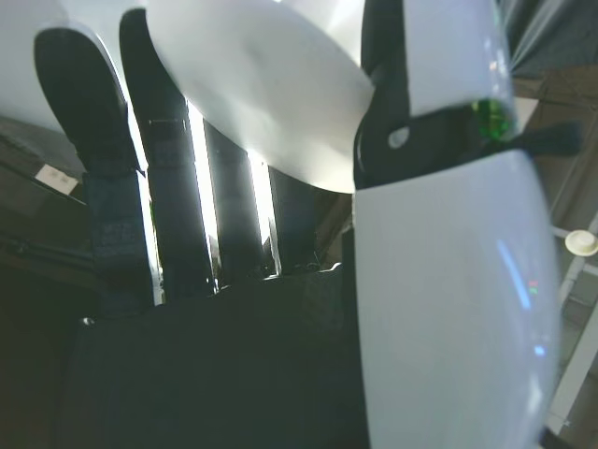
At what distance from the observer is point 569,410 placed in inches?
85.68
